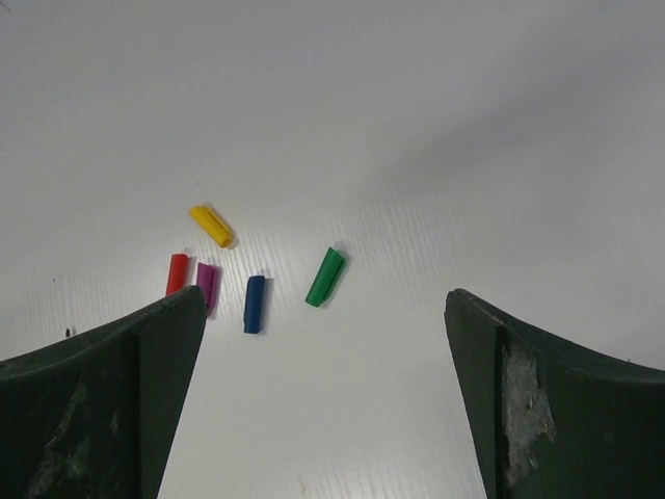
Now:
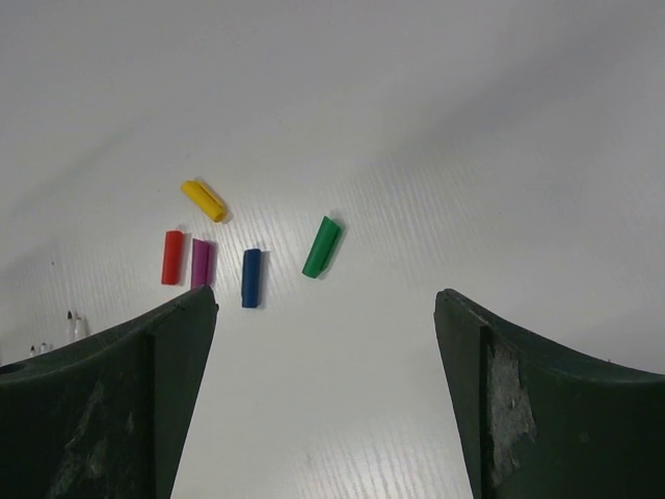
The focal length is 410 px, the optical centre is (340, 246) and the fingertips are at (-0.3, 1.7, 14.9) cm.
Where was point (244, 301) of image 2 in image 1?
[246, 327]
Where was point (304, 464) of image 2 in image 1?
[299, 493]
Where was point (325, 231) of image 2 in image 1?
[329, 262]
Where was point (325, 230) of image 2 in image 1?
[330, 261]
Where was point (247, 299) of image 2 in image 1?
[249, 325]
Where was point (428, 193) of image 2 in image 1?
[429, 227]
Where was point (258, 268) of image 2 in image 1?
[261, 294]
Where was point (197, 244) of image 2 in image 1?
[202, 268]
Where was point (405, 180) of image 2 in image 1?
[407, 212]
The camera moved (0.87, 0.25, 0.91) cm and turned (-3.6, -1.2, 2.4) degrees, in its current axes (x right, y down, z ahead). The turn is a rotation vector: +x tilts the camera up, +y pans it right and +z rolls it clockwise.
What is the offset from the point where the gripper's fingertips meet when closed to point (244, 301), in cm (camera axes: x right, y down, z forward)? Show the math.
Same point in image 1: (246, 327)
Lens distortion: small
Corrected for the turn = (246, 327) rotated by (3.6, 1.2, -2.4) degrees = (259, 304)
Disparity in x = 259 - 244 = 15 px
Pixels from centre = 259 - 340 = -81 px
Depth = (focal length * move right - pixels from centre * move ahead) / disparity = (410 * 0.87 - (-81) * 0.91) / 15 = (356.7 - (-73.71)) / 15 = 430.41 / 15 = 28.7 cm
Right of the camera = (x - centre x) * depth / focal length = (244 - 340) * 28.7 / 410 = -6.7 cm
Down from the camera = (y - centre y) * depth / focal length = (301 - 246) * 28.7 / 410 = 3.9 cm
Offset = (right, down, depth) - fingertips = (-6.7, 3.9, 28.7) - (-0.3, 1.7, 14.9) = (-6.4, 2.2, 13.8) cm
Would the fingertips close on that exact spot? no
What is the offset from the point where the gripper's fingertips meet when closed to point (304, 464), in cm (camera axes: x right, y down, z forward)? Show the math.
Same point in image 1: (299, 493)
Lens distortion: small
Corrected for the turn = (299, 493) rotated by (3.6, 1.2, -2.4) degrees = (318, 460)
Disparity in x = 318 - 304 = 14 px
Pixels from centre = 318 - 340 = -22 px
Depth = (focal length * move right - pixels from centre * move ahead) / disparity = (410 * 0.87 - (-22) * 0.91) / 14 = (356.7 - (-20.02)) / 14 = 376.72 / 14 = 26.9 cm
Right of the camera = (x - centre x) * depth / focal length = (304 - 340) * 26.9 / 410 = -2.4 cm
Down from the camera = (y - centre y) * depth / focal length = (464 - 246) * 26.9 / 410 = 14.3 cm
Offset = (right, down, depth) - fingertips = (-2.4, 14.3, 26.9) - (-0.3, 1.7, 14.9) = (-2.1, 12.6, 12.0) cm
Would the fingertips close on that exact spot? no
